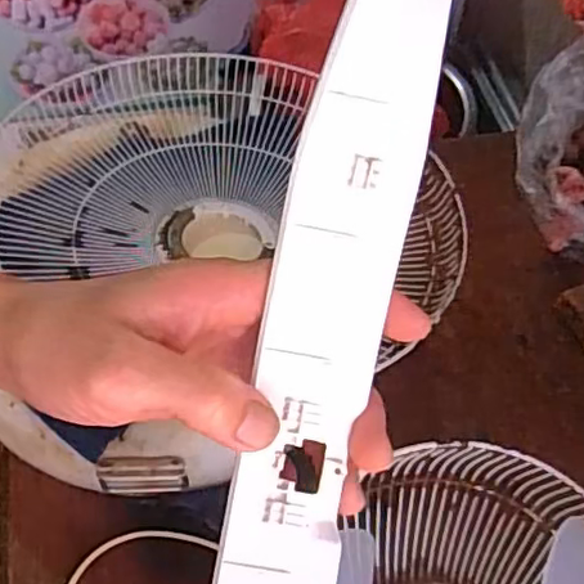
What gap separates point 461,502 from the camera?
488mm

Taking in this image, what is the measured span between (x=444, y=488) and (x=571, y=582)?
11.6cm

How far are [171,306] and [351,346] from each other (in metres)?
0.069

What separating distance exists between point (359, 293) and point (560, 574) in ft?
1.088

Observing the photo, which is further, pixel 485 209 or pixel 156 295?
pixel 485 209

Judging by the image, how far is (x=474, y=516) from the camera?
1.617 ft

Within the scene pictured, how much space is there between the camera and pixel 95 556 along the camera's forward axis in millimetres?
629

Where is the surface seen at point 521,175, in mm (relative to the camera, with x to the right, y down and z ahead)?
(260, -130, 862)

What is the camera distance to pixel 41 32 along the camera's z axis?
1.347 m

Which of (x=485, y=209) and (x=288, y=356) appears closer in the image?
(x=288, y=356)

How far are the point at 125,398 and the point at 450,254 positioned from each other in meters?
0.489

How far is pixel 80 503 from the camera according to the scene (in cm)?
65.9

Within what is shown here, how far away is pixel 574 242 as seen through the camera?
33.03 inches

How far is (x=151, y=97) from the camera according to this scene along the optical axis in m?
0.818

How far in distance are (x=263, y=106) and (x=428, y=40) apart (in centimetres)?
60.0

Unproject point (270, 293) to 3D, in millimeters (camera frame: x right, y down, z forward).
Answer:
(-8, 1, 275)

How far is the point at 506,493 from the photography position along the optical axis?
503 mm

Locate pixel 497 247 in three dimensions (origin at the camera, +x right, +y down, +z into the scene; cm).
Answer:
(23.0, -4.8, 84.6)

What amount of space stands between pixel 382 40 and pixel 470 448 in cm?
28.9

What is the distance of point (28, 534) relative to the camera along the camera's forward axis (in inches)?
25.13
